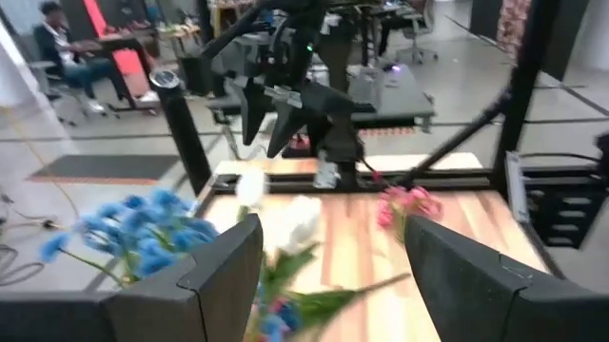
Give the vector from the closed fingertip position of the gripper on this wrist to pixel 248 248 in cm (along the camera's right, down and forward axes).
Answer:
(-2.7, 0.2, -2.2)

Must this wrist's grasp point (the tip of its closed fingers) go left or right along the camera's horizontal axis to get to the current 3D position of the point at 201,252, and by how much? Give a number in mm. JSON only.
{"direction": "left", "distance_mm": 36}

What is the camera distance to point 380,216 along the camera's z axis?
67.8cm

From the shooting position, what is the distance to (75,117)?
4148mm

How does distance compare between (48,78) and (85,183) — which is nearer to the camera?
(85,183)

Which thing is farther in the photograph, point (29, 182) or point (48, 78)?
point (48, 78)

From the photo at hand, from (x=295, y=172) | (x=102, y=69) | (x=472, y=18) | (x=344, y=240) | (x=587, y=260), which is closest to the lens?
(x=344, y=240)

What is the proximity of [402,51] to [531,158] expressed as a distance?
3652 millimetres

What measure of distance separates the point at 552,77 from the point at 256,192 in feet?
14.065

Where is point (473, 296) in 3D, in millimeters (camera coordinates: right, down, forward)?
(38, 28, 70)

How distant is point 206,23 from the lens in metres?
0.994

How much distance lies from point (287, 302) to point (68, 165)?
3.405m

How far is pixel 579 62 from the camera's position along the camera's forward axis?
133.31 inches

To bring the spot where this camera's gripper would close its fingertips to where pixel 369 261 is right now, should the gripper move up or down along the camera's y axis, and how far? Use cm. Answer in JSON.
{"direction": "down", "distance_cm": 15.2}

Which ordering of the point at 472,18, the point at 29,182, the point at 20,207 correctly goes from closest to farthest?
the point at 20,207
the point at 29,182
the point at 472,18

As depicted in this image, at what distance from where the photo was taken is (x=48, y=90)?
13.321 ft

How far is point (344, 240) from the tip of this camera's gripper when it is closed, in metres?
0.563

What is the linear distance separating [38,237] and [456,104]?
12.279 feet

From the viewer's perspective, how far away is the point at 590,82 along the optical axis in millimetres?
3236

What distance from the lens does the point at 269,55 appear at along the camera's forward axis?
1.032 feet

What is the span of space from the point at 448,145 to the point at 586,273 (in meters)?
1.346

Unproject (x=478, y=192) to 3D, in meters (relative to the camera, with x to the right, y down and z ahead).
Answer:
(0.409, 0.044, 0.733)

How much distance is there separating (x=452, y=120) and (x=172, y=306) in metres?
3.182

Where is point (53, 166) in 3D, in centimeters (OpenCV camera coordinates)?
(-249.4, -7.1, 299.9)

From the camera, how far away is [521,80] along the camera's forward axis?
58.4cm

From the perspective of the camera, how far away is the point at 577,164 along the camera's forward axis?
0.738 m
